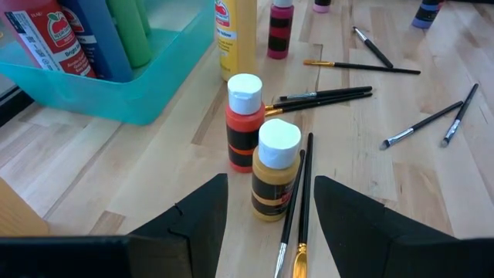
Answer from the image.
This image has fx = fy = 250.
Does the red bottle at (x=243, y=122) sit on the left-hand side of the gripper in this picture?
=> yes
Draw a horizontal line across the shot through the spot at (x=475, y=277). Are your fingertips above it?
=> yes
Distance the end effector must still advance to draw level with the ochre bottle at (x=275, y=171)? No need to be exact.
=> approx. 0.06 meters
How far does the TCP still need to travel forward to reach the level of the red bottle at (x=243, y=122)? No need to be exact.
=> approx. 0.10 meters
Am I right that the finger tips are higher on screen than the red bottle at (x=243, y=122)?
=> no
